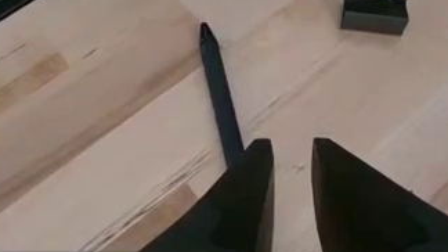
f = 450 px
### What is the current distance between the fingertips and the black binder clip at <374, 14>?
(A) 122 centimeters (B) 29 centimeters (C) 14 centimeters (D) 59 centimeters
C

